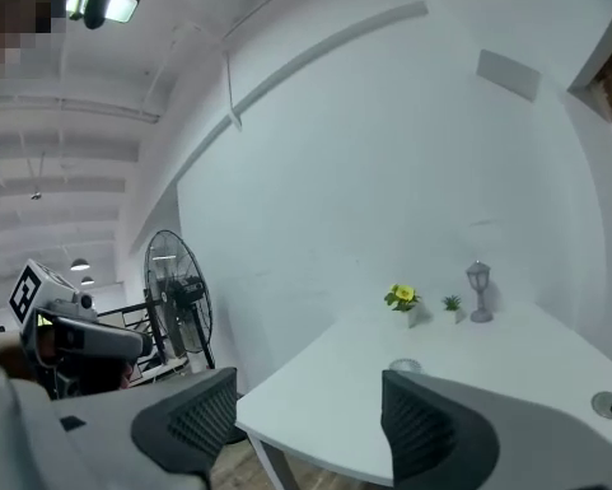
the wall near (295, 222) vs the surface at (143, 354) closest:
The surface at (143, 354).
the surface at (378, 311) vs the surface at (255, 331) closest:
The surface at (378, 311).
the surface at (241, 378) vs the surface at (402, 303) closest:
The surface at (402, 303).
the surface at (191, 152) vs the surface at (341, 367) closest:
The surface at (341, 367).
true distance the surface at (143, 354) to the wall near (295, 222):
79.7 centimeters.
